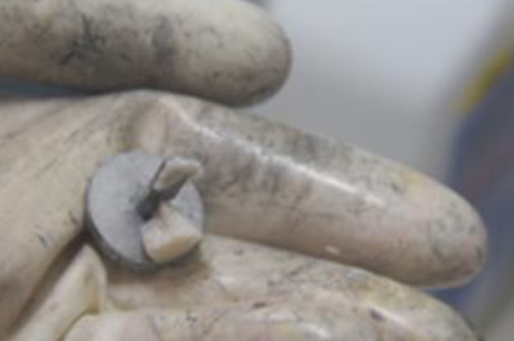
In reality, the small metal disc at (x=125, y=207) is 0.8 in wide.
